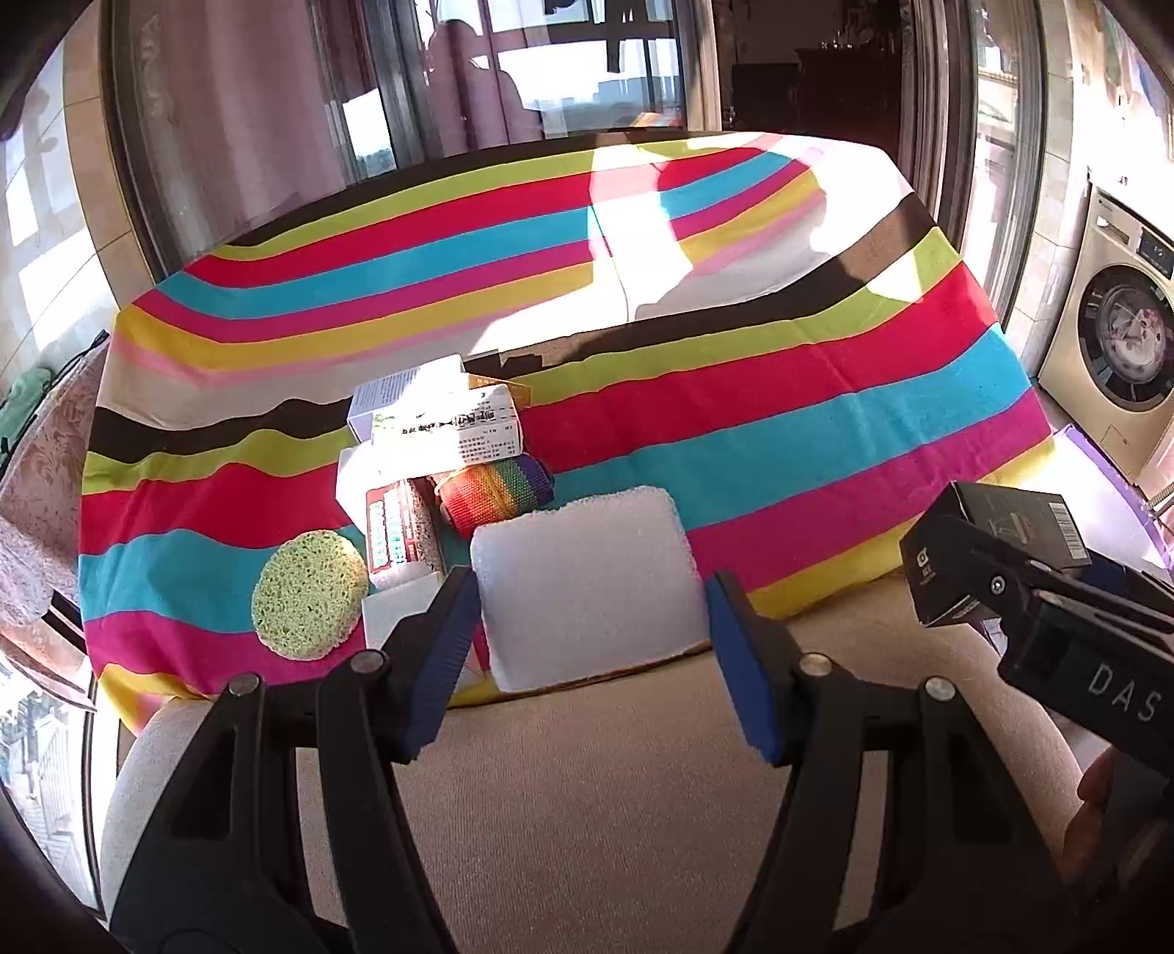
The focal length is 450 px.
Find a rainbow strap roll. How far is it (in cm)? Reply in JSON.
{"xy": [507, 488], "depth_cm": 20.9}
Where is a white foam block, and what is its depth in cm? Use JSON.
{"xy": [588, 588], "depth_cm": 10.5}
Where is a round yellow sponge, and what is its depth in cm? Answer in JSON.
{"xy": [312, 588], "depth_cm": 19.4}
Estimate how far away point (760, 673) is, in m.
0.071
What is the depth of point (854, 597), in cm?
18.6
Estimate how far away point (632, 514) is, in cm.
11.7
